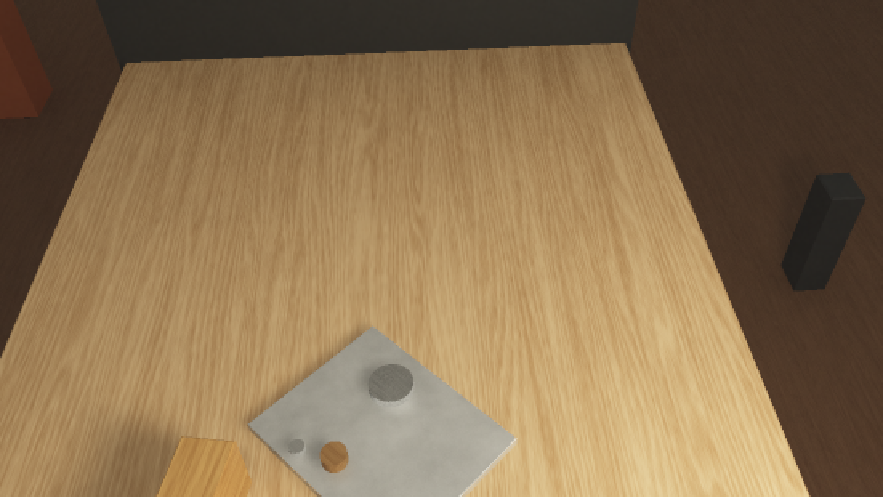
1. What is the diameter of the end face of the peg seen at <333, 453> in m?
Approximately 0.024m
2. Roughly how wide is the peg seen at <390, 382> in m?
Approximately 0.044m
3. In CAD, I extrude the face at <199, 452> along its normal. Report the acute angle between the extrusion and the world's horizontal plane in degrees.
Approximately 90°
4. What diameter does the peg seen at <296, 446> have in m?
Approximately 0.014m
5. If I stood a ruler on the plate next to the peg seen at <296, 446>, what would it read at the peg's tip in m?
Approximately 0.007m
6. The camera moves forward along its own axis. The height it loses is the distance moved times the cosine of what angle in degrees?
Approximately 44°
